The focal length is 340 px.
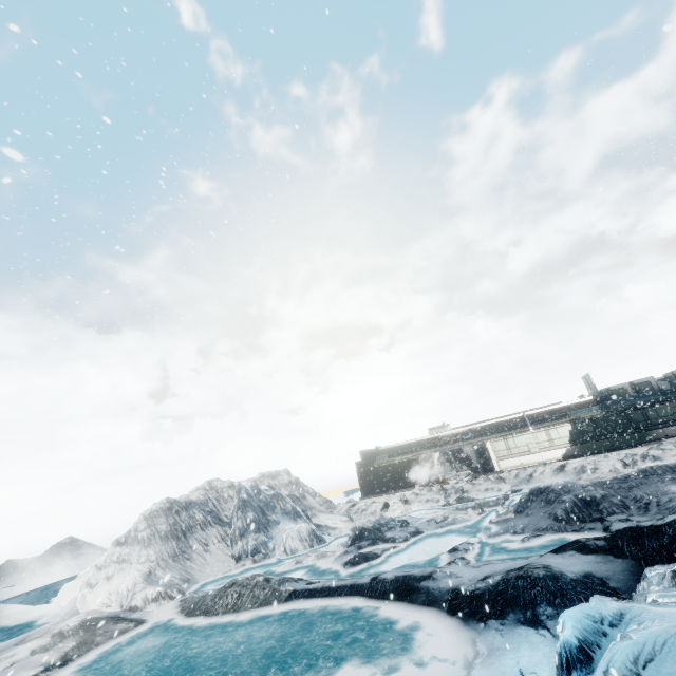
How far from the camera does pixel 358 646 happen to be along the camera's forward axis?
31.8ft

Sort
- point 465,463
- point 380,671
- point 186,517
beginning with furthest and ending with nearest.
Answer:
point 465,463
point 186,517
point 380,671

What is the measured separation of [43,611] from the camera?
2212 cm

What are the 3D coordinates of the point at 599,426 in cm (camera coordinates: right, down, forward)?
(2226, 751, 2878)

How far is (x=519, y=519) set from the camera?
17.0 m

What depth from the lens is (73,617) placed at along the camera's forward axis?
18.1 meters

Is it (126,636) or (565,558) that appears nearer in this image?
(565,558)

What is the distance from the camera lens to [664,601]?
677 cm

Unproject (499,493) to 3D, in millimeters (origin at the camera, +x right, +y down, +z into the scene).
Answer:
(12577, 12164, 26391)

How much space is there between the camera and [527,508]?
17.4 m

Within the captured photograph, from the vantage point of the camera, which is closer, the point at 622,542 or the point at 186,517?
the point at 622,542

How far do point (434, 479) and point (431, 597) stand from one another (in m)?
24.2

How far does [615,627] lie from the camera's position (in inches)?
254

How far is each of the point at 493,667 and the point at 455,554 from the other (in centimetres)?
809

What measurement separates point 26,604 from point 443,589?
35144 millimetres

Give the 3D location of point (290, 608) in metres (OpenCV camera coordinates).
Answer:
(-1.84, 10.61, 13.23)

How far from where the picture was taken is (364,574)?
51.7 feet

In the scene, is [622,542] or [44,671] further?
[44,671]

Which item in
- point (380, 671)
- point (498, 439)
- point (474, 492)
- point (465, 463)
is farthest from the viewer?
point (465, 463)

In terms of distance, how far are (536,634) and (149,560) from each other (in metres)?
21.6

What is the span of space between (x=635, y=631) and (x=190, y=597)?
18.6 metres

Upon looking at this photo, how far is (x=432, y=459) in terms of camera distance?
33812 mm

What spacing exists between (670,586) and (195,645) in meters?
14.6
